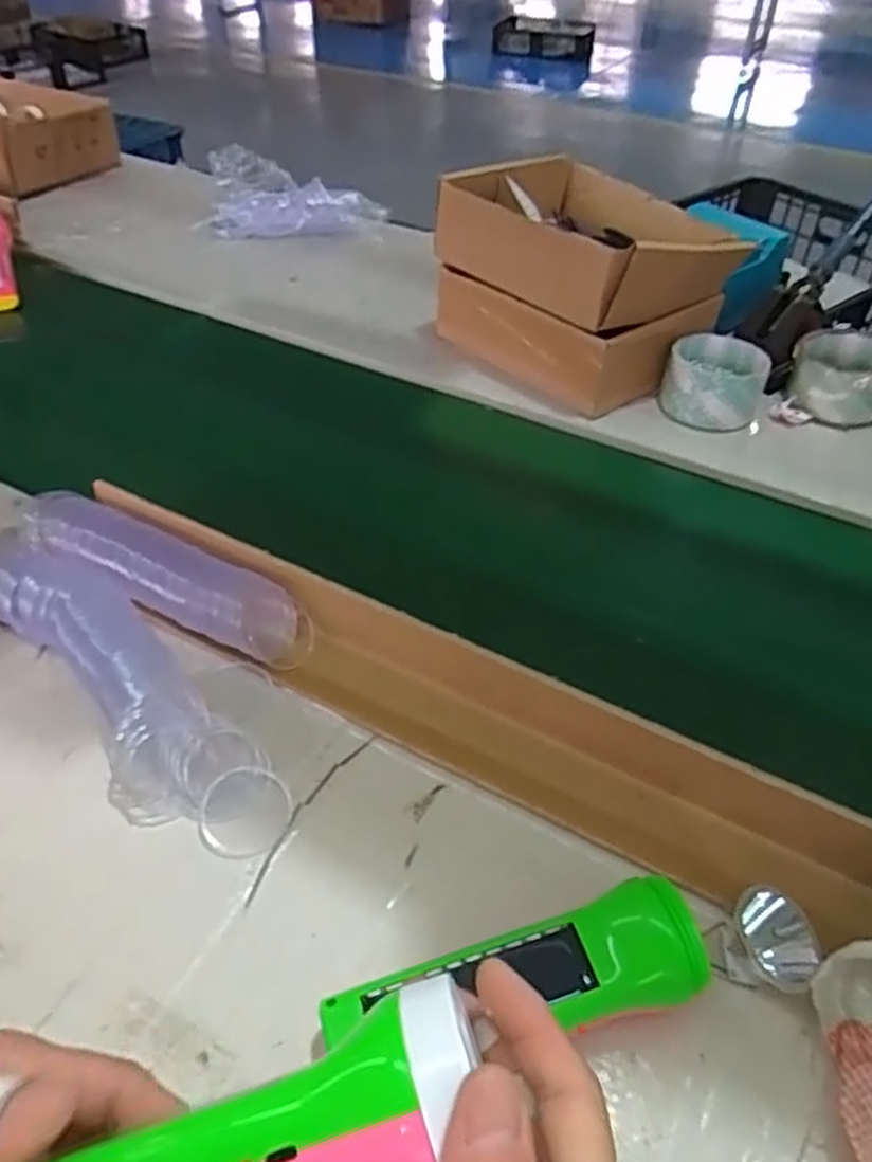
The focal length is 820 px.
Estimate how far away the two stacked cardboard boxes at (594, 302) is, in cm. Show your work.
Opposite edges: (439, 182), (716, 321)
True size ≈ 29.1 cm
Apparent size = sqrt((716 - 439)^2 + (321 - 182)^2) = 310 px
Distance = focal length * true size / apparent size = 820 * 29.1 / 310 = 77.0 cm
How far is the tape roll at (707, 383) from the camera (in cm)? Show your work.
Opposite edges: (660, 382), (767, 382)
True size ≈ 9.4 cm
Apparent size = 767 - 660 = 107 px
Distance = focal length * true size / apparent size = 820 * 9.4 / 107 = 72.0 cm
